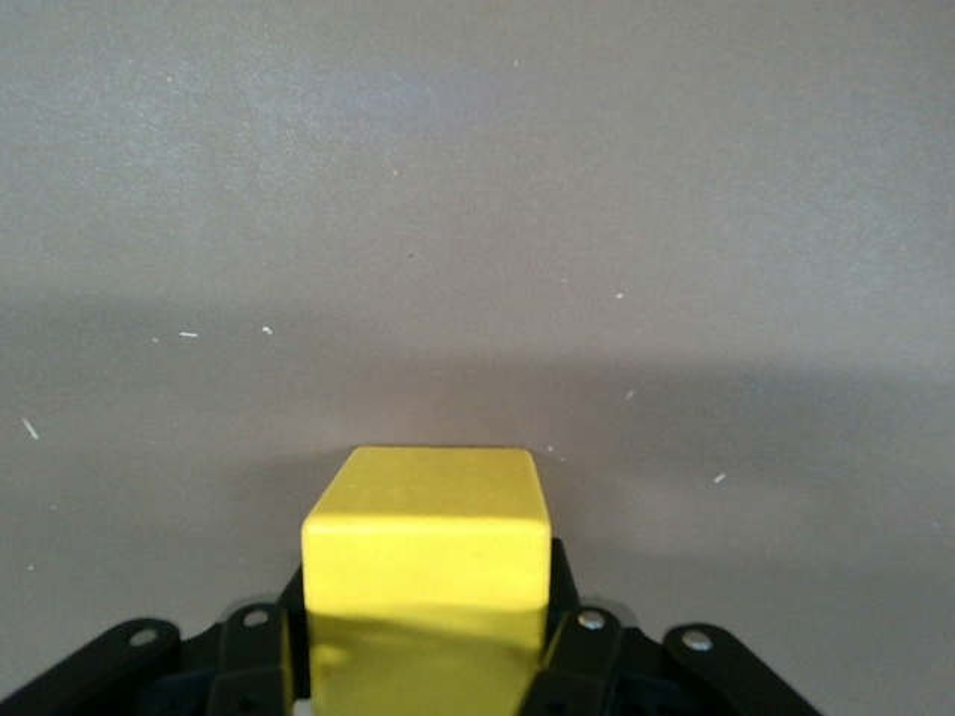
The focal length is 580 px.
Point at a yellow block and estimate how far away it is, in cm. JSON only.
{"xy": [426, 540], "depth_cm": 11.9}
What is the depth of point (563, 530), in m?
0.164
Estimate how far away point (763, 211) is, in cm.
14.8
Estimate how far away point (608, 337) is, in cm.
15.4
